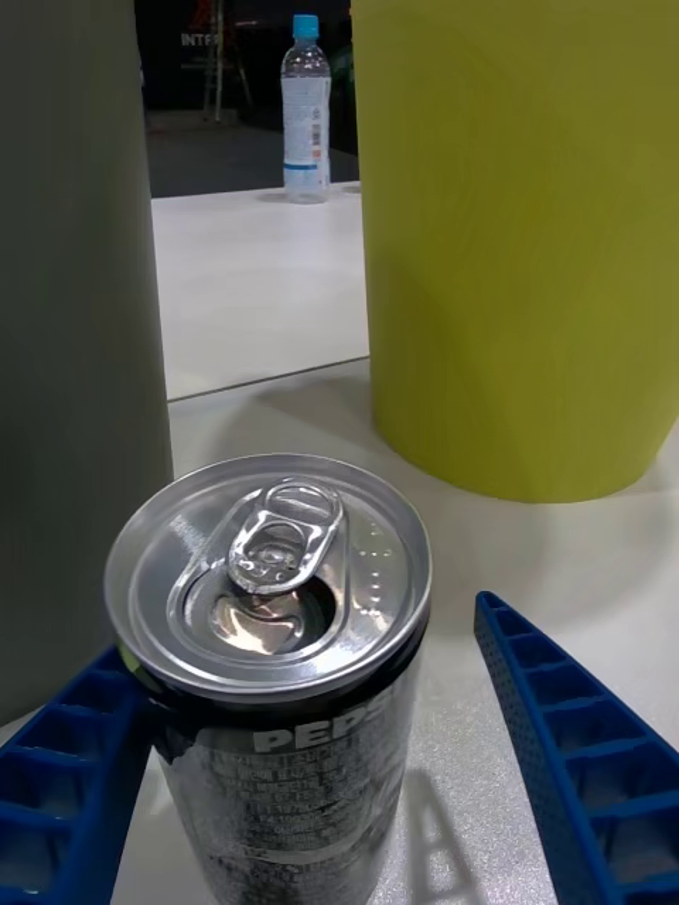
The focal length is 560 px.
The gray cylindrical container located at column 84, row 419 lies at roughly 14 cm from the camera.
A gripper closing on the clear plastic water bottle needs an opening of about 6 cm.
